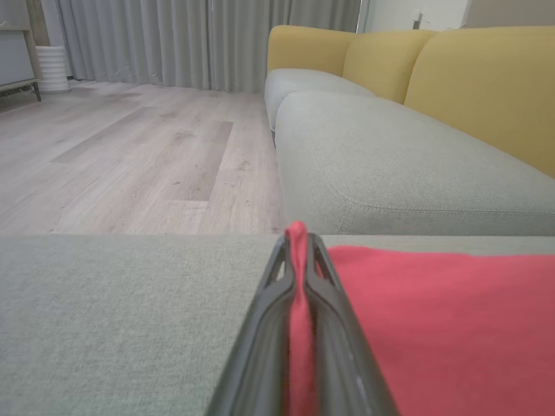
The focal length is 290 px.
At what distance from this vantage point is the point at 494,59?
0.86 m

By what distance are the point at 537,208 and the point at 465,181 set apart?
5.20 inches

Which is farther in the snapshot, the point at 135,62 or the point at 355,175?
the point at 135,62

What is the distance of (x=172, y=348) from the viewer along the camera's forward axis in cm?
16.9

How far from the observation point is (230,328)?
183mm

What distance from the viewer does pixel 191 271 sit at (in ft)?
0.77

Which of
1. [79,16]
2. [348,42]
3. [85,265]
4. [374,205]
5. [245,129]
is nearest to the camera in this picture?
[85,265]

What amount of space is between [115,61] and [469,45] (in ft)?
11.13

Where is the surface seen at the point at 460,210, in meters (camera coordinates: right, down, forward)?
(0.302, 0.004, 0.457)

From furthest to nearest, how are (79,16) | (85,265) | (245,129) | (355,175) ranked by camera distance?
(79,16) → (245,129) → (355,175) → (85,265)

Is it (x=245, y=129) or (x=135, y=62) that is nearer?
(x=245, y=129)

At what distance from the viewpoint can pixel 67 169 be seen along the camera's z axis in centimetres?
127.0

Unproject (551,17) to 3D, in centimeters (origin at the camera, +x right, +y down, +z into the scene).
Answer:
(99.3, -70.1, 96.5)

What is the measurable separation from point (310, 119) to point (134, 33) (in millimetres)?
3103

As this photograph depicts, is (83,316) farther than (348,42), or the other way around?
(348,42)

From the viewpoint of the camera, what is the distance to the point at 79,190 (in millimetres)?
1121

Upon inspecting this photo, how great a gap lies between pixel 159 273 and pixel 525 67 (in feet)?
3.34

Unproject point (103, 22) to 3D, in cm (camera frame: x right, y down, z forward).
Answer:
(-174.7, -186.7, 304.1)

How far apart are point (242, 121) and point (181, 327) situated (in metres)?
2.14

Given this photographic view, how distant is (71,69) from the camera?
3.21m

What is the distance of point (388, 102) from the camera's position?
4.002 feet

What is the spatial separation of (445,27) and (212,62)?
7.863 ft

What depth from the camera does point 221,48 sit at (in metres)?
3.19
